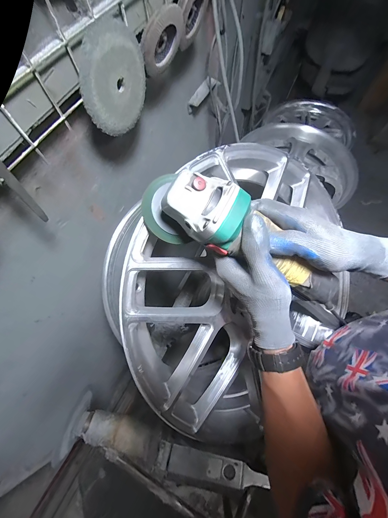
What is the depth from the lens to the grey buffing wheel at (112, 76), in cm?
32.2
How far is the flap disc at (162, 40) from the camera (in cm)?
35.3
